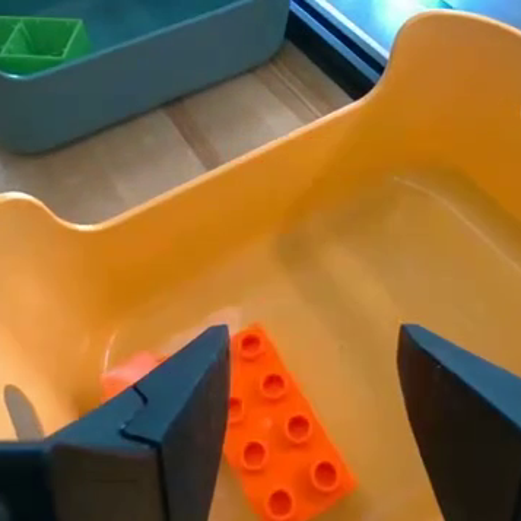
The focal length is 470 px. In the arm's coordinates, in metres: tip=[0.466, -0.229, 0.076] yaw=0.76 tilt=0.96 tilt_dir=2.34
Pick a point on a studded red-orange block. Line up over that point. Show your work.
Studded red-orange block: at (283, 423)
Spot straight below the gripper: (310, 414)
Offset right in the image ≈ -0.009 m
Offset up in the image ≈ -0.002 m
Image right, in the arm's axes = (cos(yaw), sin(yaw)) = (cos(0.76), sin(0.76)) = (0.725, 0.689)
Image up, in the arm's axes = (-sin(yaw), cos(yaw)) = (-0.689, 0.725)
Move = offset right × image right + offset up × image up = -0.009 × (0.725, 0.689) + (-0.002) × (-0.689, 0.725) = (-0.005, -0.008) m
Goal = tip + move = (0.466, -0.229) + (-0.005, -0.008) = (0.461, -0.237) m
Distance to move = √((-0.005)² + (-0.008)²) = 0.009 m
Lined up before moving (within 0.02 m)? 0.009 < 0.02, so yes
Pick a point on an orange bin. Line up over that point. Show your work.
Orange bin: at (485, 278)
Spot straight below the gripper: (310, 414)
Offset right in the image ≈ 0.080 m
Offset up in the image ≈ 0.066 m
Image right, in the arm's axes = (cos(yaw), sin(yaw)) = (cos(0.76), sin(0.76)) = (0.725, 0.689)
Image up, in the arm's axes = (-sin(yaw), cos(yaw)) = (-0.689, 0.725)
Move = offset right × image right + offset up × image up = 0.080 × (0.725, 0.689) + 0.066 × (-0.689, 0.725) = (0.013, 0.103) m
Goal = tip + move = (0.466, -0.229) + (0.013, 0.103) = (0.479, -0.126) m
Distance to move = √(0.013² + 0.103²) = 0.104 m
Lined up before moving (within 0.02 m)? 0.104 ≥ 0.02, so no
